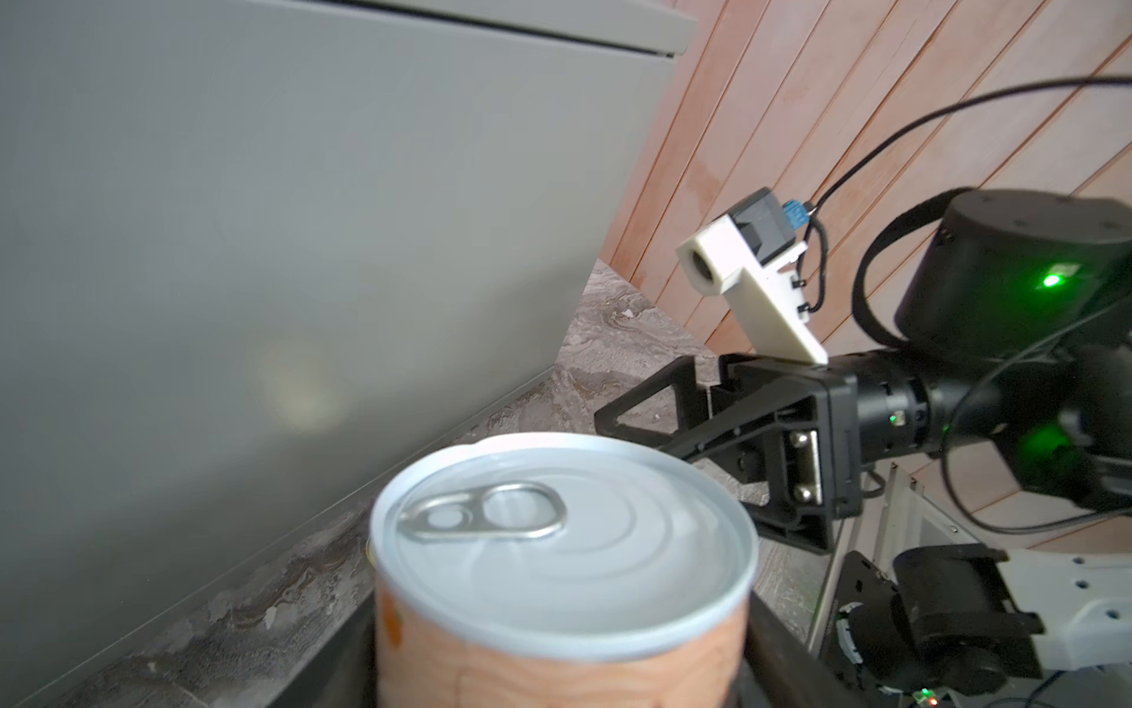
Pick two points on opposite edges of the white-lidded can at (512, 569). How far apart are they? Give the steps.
True span ≈ 6.3 cm
Edges: (378, 571), (755, 568)
Span in pixels = sqrt((755 - 378)^2 + (571 - 568)^2) = 377 px
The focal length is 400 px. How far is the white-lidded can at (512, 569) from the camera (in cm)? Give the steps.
Depth = focal length * true span / span in pixels = 400 * 6.3 / 377 = 6.7 cm
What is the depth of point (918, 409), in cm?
19.7
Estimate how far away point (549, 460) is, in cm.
9.8
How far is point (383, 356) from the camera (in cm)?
25.3
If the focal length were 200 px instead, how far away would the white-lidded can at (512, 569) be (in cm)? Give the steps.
Depth = focal length * true span / span in pixels = 200 * 6.3 / 377 = 3.3 cm
